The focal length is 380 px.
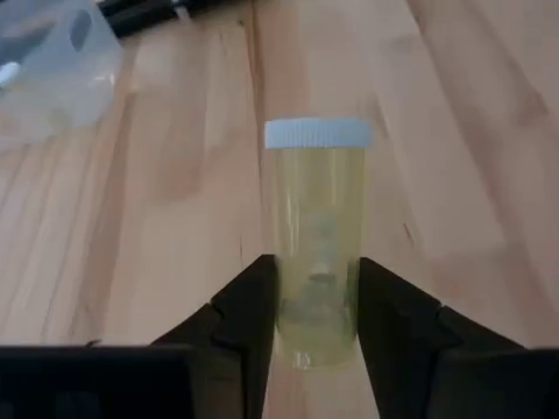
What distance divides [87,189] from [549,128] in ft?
1.114

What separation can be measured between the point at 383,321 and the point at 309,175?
39 mm

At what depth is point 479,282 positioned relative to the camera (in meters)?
0.187

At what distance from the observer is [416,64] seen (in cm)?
27.8

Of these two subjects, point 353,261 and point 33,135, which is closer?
point 353,261

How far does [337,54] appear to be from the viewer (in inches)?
12.34

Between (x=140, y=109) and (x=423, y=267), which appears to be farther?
(x=140, y=109)

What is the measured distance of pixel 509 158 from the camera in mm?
216

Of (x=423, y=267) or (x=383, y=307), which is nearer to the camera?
(x=383, y=307)

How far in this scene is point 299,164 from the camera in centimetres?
9.6

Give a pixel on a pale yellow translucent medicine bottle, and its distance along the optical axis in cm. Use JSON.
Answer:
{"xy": [317, 246], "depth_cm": 9.9}

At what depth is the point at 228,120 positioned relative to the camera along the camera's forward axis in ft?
1.022

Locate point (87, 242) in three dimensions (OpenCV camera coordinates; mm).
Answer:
(-146, 25, 289)

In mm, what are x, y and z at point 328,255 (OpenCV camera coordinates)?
(13, 12, 100)

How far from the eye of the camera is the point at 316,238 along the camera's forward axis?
99 mm

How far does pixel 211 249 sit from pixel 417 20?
24.5 centimetres

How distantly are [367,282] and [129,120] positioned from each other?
329 millimetres

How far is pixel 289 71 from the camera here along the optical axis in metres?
0.320

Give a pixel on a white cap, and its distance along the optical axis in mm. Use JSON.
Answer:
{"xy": [317, 134], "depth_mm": 89}
